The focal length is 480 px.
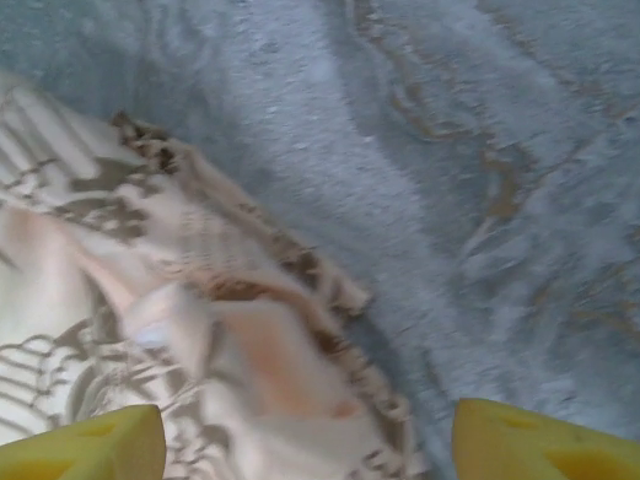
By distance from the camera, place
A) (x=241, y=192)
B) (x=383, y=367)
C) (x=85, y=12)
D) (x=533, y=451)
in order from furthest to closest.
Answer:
(x=85, y=12)
(x=241, y=192)
(x=383, y=367)
(x=533, y=451)

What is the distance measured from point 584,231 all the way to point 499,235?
2.9 cm

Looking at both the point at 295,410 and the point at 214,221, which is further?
the point at 214,221

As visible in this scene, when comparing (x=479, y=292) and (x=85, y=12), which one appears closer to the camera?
(x=479, y=292)

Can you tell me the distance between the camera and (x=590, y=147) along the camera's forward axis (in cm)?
17.9

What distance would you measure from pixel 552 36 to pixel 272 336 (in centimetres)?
15.6

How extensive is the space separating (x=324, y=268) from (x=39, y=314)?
0.402 ft

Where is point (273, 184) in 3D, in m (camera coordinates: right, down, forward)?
(-0.021, -0.024, 0.211)

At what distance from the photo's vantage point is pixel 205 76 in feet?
0.749

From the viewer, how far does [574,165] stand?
18.0 cm

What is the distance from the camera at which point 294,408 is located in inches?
5.66

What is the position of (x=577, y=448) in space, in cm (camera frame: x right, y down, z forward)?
(3.8, 3.1, 7.2)

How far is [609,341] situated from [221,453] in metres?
0.145

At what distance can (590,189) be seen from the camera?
0.177 metres

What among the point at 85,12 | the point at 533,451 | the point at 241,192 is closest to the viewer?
the point at 533,451

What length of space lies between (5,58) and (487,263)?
281 mm

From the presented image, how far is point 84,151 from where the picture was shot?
0.165 m

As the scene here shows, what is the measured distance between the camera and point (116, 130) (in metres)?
0.181

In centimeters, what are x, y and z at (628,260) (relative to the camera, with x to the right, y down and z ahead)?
(10.8, 0.7, 17.1)

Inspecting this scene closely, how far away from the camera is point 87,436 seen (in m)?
0.075

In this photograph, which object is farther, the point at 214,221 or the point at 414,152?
the point at 414,152

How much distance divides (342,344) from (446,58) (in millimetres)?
123

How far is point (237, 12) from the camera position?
228 millimetres
